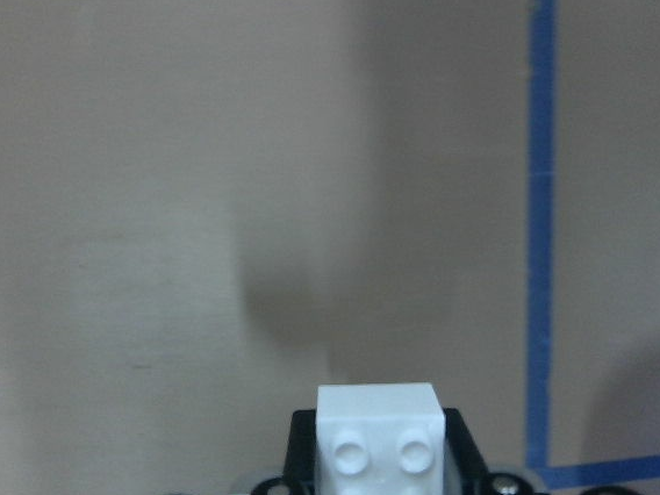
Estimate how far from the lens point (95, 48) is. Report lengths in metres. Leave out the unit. 0.192
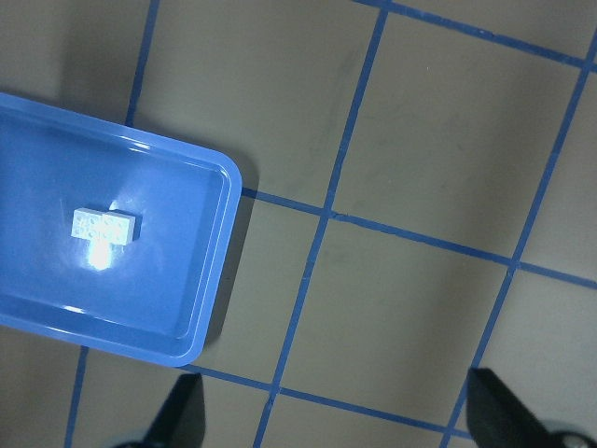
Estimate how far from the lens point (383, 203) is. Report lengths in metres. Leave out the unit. 0.511
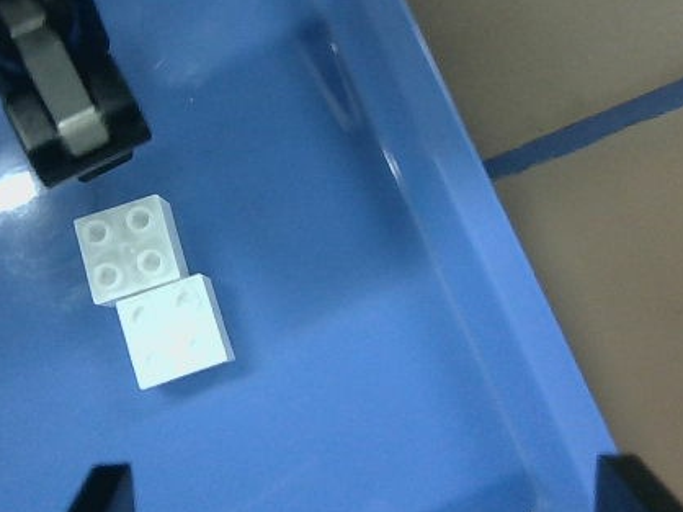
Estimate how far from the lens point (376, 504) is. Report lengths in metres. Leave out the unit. 0.273
